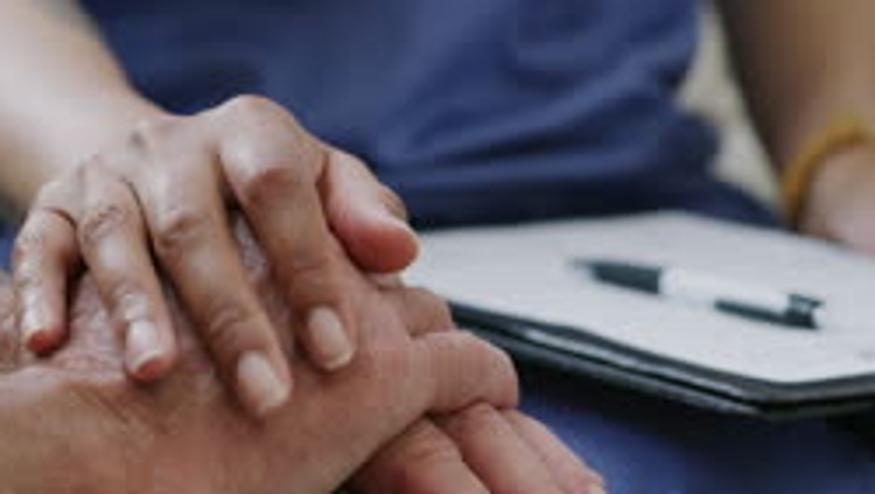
1. what is distance of the pen to the camera
Answer in inches. Roughly is fine.
47 inches
2. depth from camera for the surface at (138, 439)
Answer in inches. Roughly is fine.
38 inches
3. Is the surface at (600, 89) further back in the scene than the surface at (418, 422)? Answer yes or no.
Yes
4. distance camera the surface at (621, 194)
Answer in inches. Roughly is fine.
58 inches
